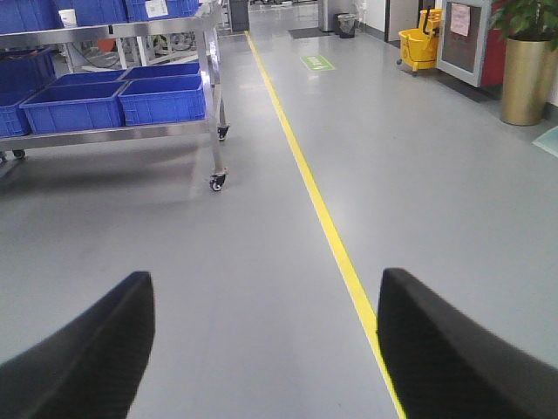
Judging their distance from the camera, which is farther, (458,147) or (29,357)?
(458,147)

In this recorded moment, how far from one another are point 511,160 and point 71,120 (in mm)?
2291

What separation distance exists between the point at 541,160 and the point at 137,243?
2124 mm

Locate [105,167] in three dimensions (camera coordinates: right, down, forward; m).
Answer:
(-1.005, -0.142, 2.650)

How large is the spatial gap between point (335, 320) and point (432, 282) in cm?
39.3

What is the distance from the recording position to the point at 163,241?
6.199ft

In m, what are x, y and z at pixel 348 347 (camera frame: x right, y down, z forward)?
(0.240, 0.480, 1.313)

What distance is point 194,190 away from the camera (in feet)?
7.52

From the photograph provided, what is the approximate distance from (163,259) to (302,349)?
2.416ft

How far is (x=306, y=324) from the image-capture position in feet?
4.61

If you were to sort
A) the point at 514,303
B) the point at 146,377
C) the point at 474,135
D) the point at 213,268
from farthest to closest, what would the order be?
the point at 474,135 > the point at 213,268 > the point at 514,303 > the point at 146,377

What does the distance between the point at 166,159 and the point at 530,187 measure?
2005 millimetres

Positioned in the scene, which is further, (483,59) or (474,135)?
(483,59)

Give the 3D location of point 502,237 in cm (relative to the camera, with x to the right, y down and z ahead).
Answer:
(93.8, 19.2, 174.1)

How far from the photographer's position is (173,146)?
9.450 ft

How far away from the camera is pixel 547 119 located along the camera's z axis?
277.6cm

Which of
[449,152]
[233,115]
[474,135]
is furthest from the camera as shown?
[233,115]

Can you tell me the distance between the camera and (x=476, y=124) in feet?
9.30

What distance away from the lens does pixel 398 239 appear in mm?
1779

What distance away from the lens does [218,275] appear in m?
1.66

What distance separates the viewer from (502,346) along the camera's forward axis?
0.09 meters

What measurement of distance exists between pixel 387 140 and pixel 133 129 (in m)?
1.53
